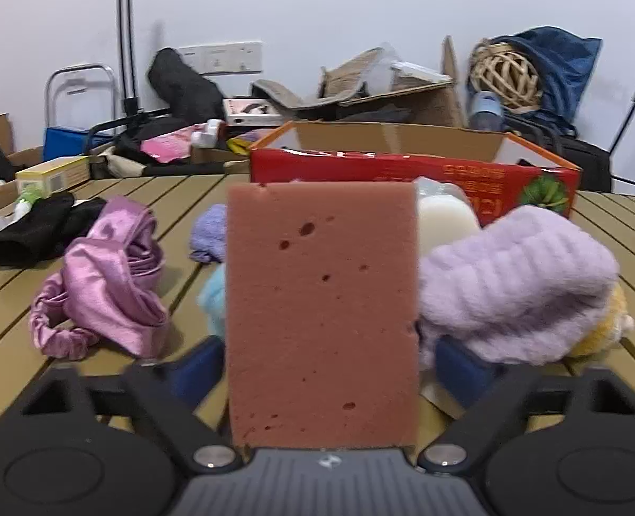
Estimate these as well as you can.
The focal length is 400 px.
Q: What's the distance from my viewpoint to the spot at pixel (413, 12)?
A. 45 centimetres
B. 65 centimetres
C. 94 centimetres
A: C.
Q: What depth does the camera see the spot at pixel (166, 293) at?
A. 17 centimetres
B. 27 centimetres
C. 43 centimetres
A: B.
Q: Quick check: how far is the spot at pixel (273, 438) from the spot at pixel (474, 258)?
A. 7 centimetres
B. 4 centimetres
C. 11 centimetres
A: C.
